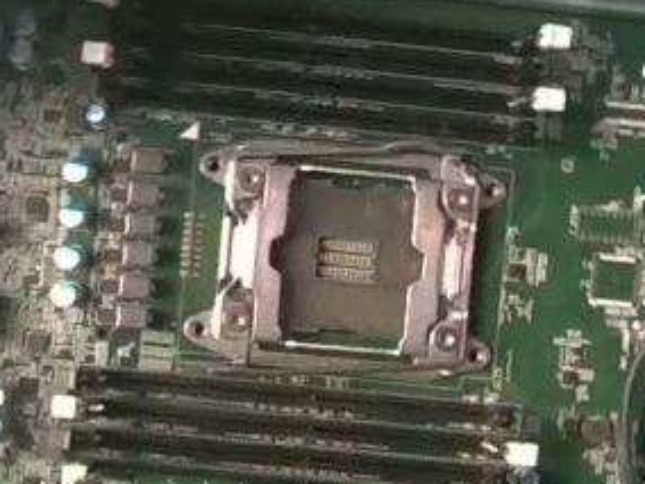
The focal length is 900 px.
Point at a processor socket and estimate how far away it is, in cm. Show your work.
Location: (348, 244)
Edges: (343, 367), (346, 149)
Span in the image = sqrt((346 - 343)**2 + (367 - 149)**2) = 218 px
Actual span ~ 7.3 cm
Distance = focal length * actual span / span in the image = 900 * 7.3 / 218 = 30.1 cm
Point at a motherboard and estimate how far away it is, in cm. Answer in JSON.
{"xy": [294, 273], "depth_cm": 30.0}
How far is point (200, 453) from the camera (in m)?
0.301
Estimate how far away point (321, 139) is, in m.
0.303
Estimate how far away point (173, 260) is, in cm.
30.3
